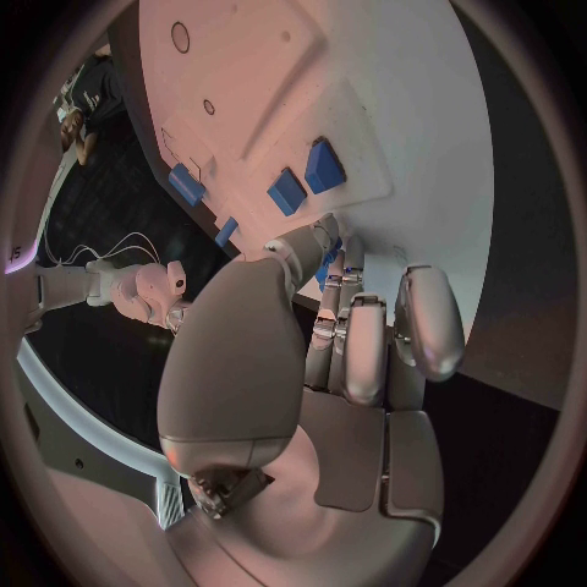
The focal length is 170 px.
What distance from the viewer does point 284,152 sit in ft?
0.312

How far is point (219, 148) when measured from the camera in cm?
13.5

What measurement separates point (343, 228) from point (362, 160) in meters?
0.056

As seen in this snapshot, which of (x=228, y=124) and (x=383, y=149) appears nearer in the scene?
(x=383, y=149)

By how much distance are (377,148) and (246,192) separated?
15.3cm

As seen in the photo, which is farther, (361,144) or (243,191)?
(243,191)

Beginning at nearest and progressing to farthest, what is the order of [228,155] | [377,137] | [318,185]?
1. [377,137]
2. [318,185]
3. [228,155]

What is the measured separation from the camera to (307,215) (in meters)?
0.137

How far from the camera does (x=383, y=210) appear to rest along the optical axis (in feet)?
0.300

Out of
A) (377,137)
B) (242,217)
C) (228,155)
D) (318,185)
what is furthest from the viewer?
(242,217)

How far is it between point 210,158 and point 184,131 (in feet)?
0.137

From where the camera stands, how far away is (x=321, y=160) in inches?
2.94

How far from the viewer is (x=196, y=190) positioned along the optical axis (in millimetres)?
221

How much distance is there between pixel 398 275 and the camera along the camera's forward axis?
126 millimetres

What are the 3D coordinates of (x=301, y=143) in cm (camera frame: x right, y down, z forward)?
(0.3, -7.2, 8.4)

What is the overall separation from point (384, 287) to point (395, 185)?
0.096 meters

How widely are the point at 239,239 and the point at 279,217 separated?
14.8 cm

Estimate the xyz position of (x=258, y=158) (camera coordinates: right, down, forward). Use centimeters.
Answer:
(-3.1, -9.3, 12.1)

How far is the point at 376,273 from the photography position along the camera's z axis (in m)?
0.145

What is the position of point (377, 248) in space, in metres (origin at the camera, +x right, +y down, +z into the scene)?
(0.064, -0.029, 0.120)

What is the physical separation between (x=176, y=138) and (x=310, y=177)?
6.91 inches

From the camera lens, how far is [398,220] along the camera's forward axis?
0.089 meters
